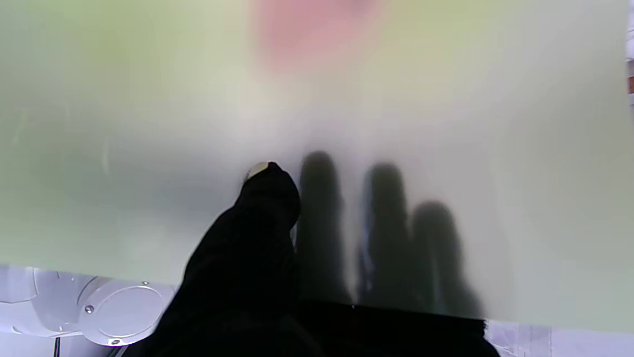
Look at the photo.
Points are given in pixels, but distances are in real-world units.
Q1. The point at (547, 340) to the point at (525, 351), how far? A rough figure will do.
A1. 4 cm.

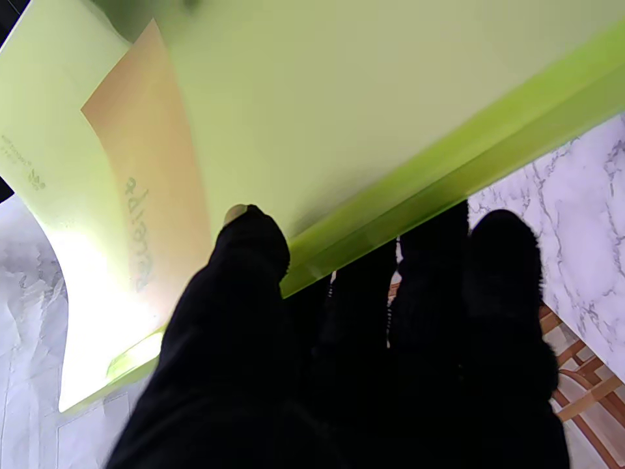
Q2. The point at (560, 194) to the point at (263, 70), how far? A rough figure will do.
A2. 27 cm.

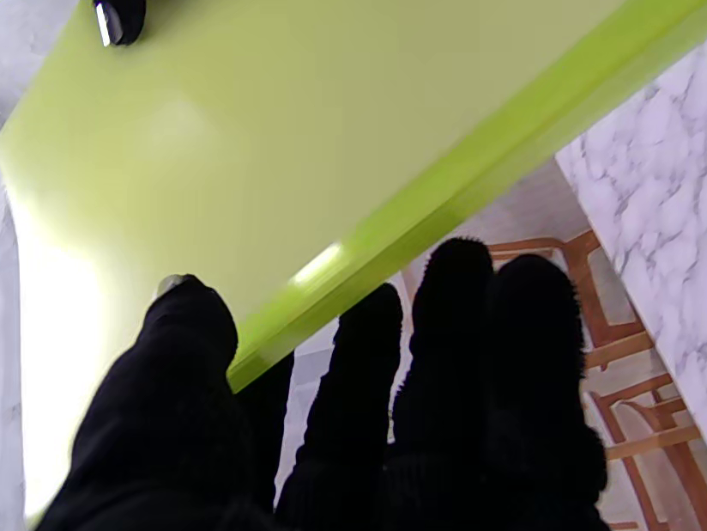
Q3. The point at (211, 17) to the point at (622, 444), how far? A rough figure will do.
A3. 54 cm.

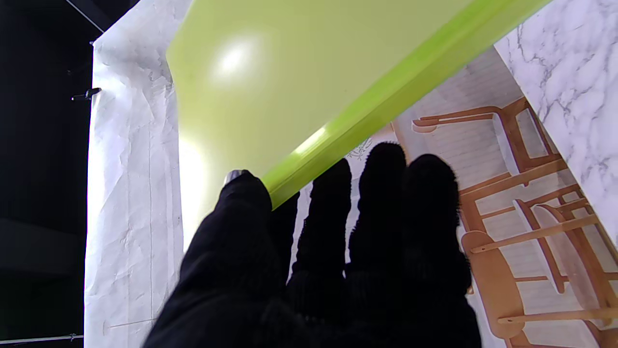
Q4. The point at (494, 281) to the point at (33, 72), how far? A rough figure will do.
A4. 365 cm.

